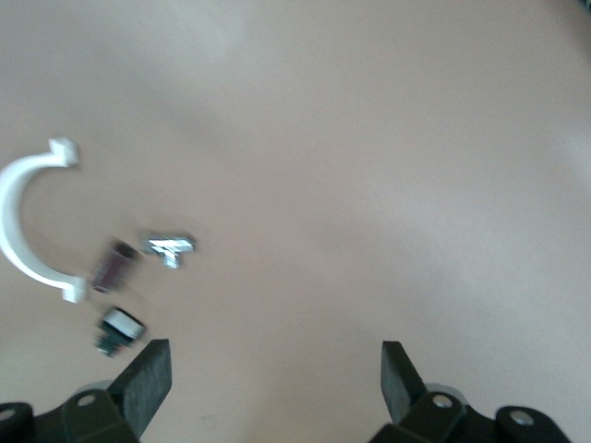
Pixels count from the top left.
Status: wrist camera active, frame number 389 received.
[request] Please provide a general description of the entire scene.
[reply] A few small objects lie close together on the left side of a plain, pale surface: a white C-shaped piece, a dark cylinder, a shiny T-shaped metal piece and a small dark item with a light-coloured face. Two black gripper fingers extend into view from the bottom edge. Most of the remaining surface is empty.
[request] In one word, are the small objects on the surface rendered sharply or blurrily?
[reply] Blurrily
[request] How far apart are the spot at 344,161 and the white curved clamp at pixel 9,221 in real space, point to point (metres)? Use a full sentence.
[reply] The spot at 344,161 and the white curved clamp at pixel 9,221 are 0.418 meters apart.
[request] Work out how far the metal fitting at pixel 169,248 is from the camera's viewpoint. Give it in metres. Use a full sentence.
[reply] From the viewpoint of this photo, the metal fitting at pixel 169,248 is 0.432 meters away.
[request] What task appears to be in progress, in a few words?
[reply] Possibly picking up small parts
[request] Give me the depth of the white curved clamp at pixel 9,221. Give it in metres. Use a full sentence.
[reply] Looking through the camera, the white curved clamp at pixel 9,221 is about 0.438 meters away.
[request] For this image, determine the depth of the spot at 343,40. Give it in metres. Use a full sentence.
[reply] The spot at 343,40 is at a depth of 0.392 meters.
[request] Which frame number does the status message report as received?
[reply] The status message reports that frame number 389 was received.
